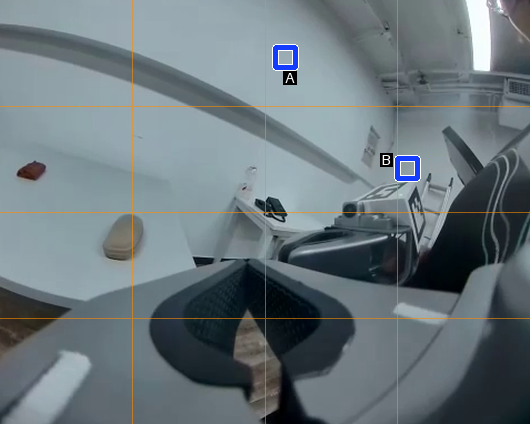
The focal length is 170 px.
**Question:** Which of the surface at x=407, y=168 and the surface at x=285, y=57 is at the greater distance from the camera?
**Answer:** The surface at x=407, y=168

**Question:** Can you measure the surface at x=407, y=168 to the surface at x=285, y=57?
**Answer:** 8 feet

